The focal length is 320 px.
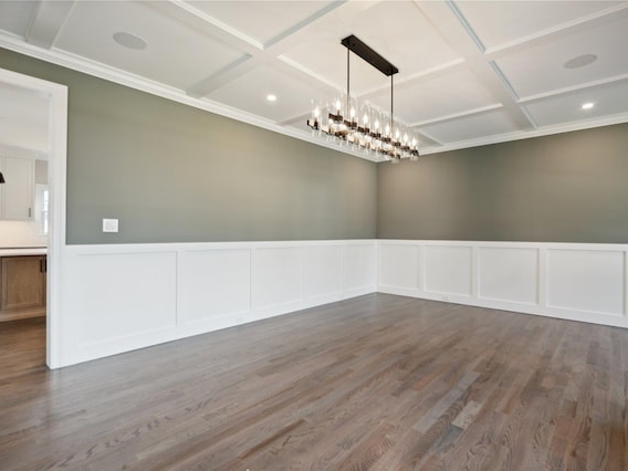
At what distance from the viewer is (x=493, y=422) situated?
2121 mm

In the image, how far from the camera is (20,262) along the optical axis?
4853 mm

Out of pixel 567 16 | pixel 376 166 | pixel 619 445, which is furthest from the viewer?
pixel 376 166

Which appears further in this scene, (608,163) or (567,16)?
(608,163)

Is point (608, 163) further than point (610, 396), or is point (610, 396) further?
point (608, 163)

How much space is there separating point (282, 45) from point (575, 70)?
9.46ft

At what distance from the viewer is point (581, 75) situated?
10.5ft

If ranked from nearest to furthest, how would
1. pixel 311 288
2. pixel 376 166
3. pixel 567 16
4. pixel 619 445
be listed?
pixel 619 445, pixel 567 16, pixel 311 288, pixel 376 166

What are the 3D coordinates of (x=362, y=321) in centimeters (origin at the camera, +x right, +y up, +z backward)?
(70, -123, -459)

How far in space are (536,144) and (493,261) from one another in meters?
1.98

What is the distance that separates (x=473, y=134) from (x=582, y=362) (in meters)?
3.58

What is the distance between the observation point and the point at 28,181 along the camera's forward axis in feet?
20.6

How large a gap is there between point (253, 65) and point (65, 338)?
3161 mm

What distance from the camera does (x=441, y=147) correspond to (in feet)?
19.4

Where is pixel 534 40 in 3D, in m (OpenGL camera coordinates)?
(1.85, 1.63, -2.62)

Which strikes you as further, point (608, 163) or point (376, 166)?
point (376, 166)

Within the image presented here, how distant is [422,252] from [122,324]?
4946 millimetres

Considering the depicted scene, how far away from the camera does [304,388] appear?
2.63 metres

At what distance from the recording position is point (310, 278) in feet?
18.0

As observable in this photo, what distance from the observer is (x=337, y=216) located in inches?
238

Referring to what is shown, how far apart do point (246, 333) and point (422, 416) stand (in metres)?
2.45

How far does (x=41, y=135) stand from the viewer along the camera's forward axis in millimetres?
5351

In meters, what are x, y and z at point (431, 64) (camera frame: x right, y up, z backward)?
(1.16, 1.67, -3.11)
